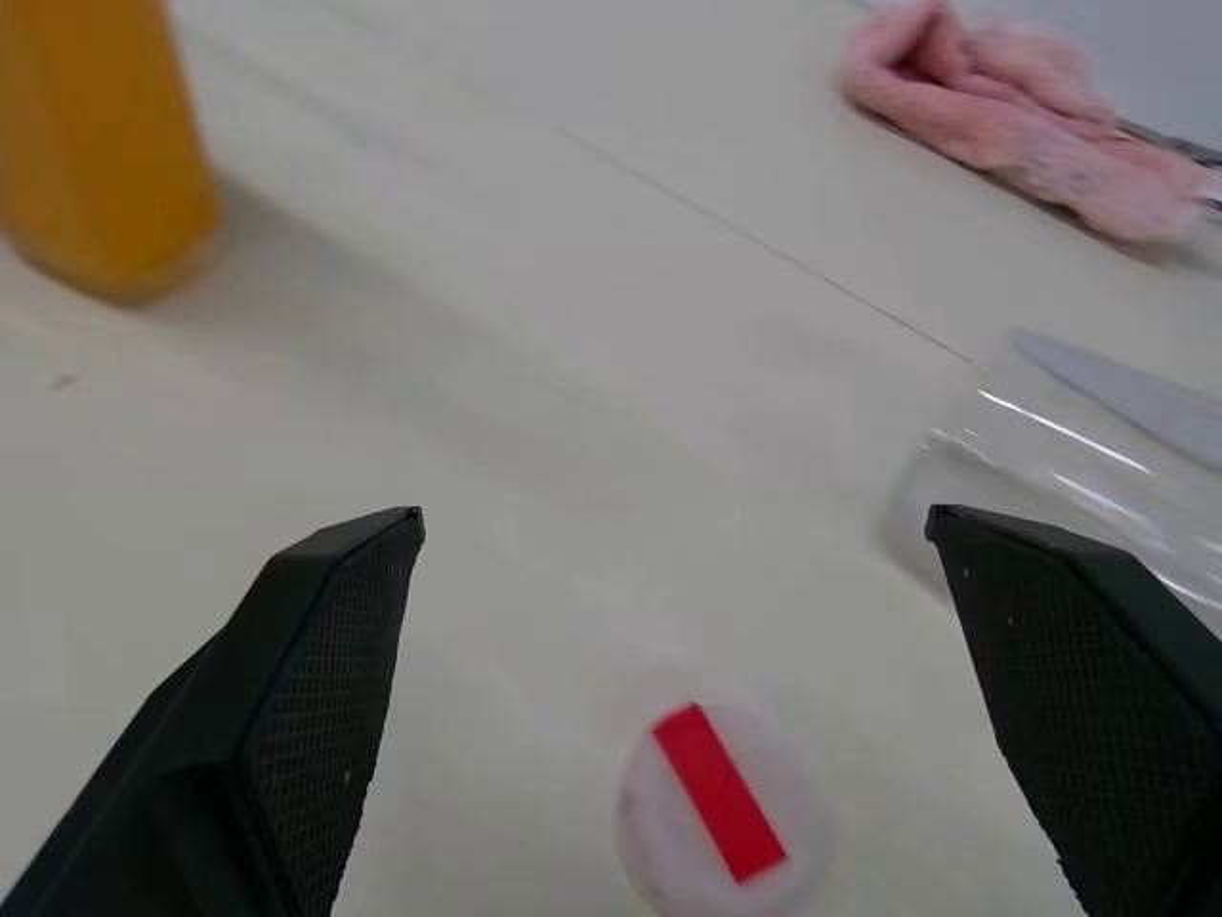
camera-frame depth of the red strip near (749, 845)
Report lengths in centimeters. ~14.5cm.
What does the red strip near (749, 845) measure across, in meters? ~0.011m.
